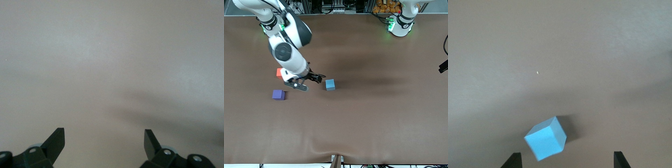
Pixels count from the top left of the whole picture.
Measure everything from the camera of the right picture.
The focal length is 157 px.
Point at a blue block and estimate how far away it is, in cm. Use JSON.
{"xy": [546, 138], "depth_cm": 31.2}
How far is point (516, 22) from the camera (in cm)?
32.9
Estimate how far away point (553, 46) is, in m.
0.334
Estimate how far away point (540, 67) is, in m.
0.345
